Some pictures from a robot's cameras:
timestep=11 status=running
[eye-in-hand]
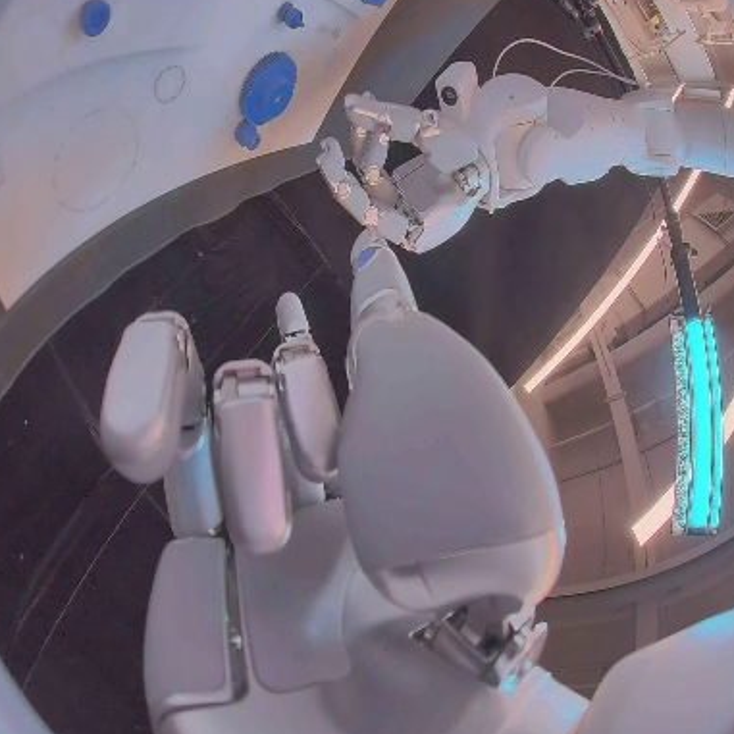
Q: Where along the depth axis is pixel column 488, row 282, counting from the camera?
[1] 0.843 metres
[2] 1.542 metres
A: [1]
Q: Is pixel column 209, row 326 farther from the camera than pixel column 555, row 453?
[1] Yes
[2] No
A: [2]
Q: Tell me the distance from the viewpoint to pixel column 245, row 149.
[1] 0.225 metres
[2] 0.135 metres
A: [1]
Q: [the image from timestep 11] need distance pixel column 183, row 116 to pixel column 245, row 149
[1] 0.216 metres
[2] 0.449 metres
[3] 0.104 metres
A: [3]
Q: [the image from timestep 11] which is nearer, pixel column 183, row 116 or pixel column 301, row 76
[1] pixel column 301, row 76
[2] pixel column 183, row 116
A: [2]
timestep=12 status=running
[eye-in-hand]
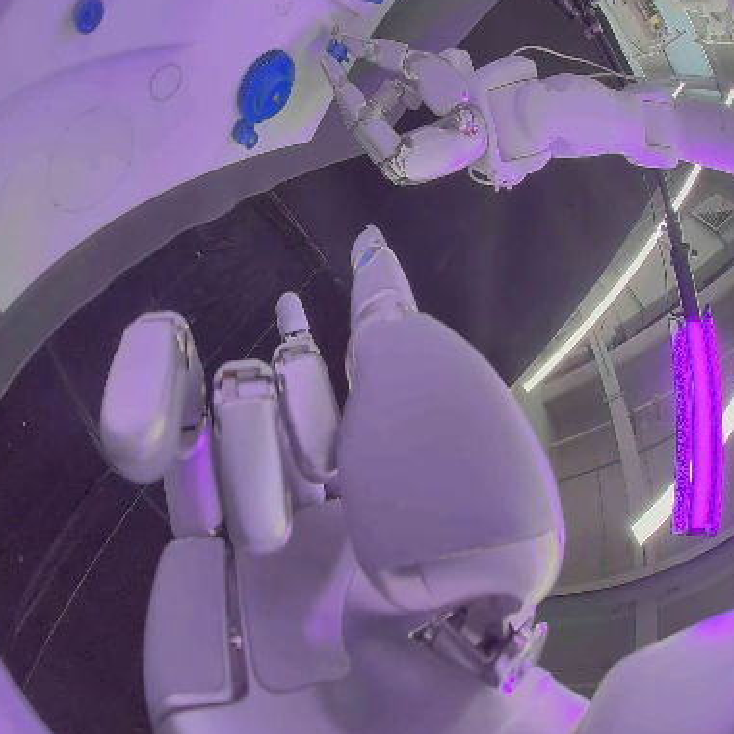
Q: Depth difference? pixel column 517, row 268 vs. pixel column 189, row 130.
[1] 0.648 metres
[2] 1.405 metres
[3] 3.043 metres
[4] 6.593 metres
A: [1]
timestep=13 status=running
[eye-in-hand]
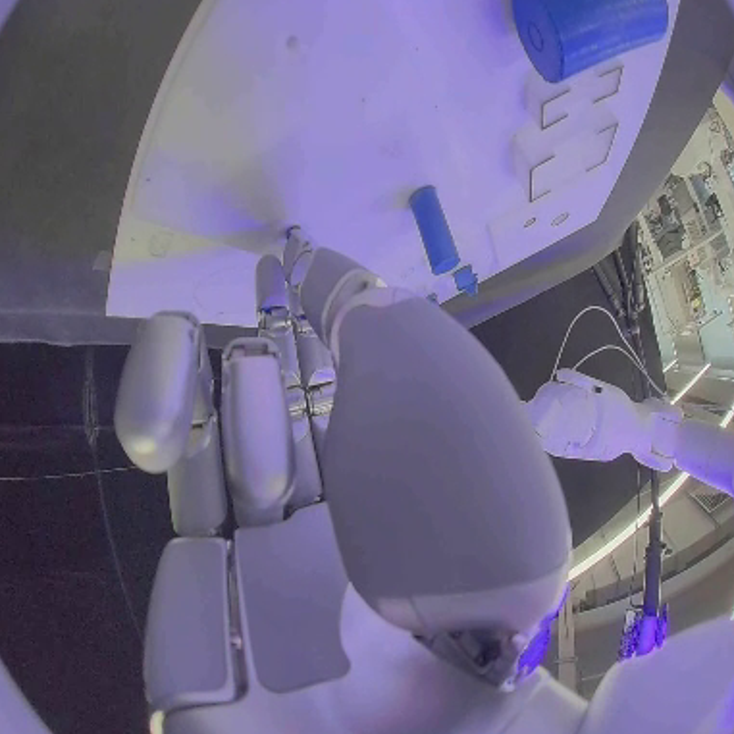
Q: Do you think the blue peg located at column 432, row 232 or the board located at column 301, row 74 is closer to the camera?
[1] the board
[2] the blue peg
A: [1]
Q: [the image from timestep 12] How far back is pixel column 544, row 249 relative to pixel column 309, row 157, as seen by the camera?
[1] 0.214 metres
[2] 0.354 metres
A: [2]
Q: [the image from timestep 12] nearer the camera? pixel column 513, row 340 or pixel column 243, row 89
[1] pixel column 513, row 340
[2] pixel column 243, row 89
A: [2]
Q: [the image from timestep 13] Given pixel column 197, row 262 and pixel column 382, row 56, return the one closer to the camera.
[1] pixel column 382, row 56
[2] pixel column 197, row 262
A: [1]
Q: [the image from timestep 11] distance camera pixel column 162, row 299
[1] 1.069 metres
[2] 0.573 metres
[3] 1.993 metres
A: [2]
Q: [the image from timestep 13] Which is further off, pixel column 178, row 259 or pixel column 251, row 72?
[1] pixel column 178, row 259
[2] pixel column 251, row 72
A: [1]
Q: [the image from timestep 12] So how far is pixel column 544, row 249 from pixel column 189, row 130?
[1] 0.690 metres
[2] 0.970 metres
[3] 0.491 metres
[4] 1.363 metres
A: [2]
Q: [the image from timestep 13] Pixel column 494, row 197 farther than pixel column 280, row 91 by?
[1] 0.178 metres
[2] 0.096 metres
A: [2]
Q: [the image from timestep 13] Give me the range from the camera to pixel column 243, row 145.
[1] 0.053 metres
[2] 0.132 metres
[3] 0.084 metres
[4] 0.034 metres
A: [3]
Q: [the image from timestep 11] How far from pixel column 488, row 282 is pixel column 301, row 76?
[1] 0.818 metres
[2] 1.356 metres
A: [1]
